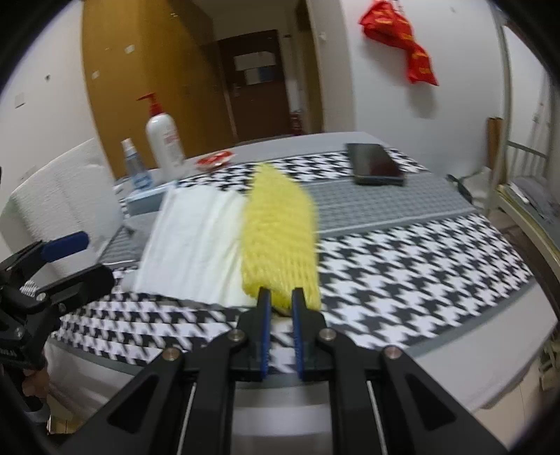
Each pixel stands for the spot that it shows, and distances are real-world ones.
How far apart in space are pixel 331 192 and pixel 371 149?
164 millimetres

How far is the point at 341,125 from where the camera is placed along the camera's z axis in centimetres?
142.5

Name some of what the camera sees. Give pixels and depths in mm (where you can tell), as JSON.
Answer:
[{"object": "yellow foam net", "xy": [280, 242]}, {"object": "tabletop", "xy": [403, 252], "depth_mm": 169}]

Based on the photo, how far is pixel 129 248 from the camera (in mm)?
238

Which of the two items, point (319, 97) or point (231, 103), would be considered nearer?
point (319, 97)

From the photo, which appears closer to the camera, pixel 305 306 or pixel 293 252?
pixel 305 306

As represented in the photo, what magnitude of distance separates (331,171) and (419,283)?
0.222m

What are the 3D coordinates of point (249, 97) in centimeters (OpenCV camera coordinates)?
(-53.9, -246.1, 313.1)

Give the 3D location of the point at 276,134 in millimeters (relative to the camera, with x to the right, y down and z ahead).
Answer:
(-72, -1898, 3610)

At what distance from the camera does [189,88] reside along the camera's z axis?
5.291ft

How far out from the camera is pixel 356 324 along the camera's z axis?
129mm

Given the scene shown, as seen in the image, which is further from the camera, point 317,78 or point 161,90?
point 317,78

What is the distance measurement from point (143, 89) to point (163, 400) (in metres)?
1.648

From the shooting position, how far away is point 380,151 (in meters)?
0.334

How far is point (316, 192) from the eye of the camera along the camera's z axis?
268mm

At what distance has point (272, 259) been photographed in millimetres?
139

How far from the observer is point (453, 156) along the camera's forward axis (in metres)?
1.213

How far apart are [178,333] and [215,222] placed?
0.107 meters
